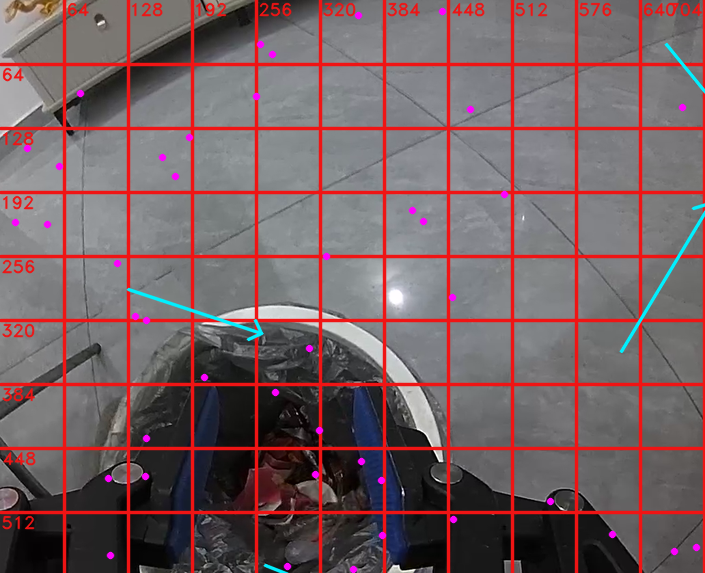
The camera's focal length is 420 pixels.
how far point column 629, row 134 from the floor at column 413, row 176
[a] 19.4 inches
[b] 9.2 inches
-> a
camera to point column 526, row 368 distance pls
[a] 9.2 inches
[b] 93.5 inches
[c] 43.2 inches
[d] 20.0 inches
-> d
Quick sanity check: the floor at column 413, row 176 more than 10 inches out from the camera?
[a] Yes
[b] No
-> a
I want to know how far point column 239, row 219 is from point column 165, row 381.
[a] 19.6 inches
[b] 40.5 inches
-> a
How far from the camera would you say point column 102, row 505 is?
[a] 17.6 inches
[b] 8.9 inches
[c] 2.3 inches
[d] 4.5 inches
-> c
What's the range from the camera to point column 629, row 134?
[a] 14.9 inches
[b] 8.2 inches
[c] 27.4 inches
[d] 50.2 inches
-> c
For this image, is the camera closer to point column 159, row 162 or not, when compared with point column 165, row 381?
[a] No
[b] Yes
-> a
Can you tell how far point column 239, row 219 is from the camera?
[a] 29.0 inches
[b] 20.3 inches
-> a
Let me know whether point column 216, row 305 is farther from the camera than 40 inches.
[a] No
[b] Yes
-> a
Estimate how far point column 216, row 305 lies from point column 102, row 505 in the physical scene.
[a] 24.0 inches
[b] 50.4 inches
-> a
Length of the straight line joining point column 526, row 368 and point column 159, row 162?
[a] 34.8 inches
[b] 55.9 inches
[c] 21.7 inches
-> a
